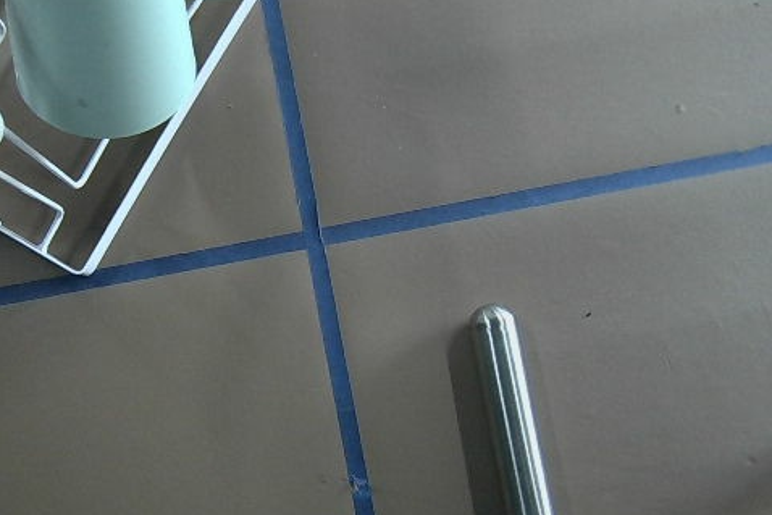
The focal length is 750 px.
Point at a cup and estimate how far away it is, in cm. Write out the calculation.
Position in the image: (102, 44)
Edges: (10, 31), (187, 11)
Size in pixels = √((187 - 10)² + (31 - 11)²) = 178 px
True size ≈ 6.6 cm
Distance from the camera = focal length · true size / size in pixels = 750 · 6.6 / 178 = 27.8 cm
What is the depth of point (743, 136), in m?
0.40
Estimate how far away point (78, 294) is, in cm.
40.3
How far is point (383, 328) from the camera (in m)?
0.40
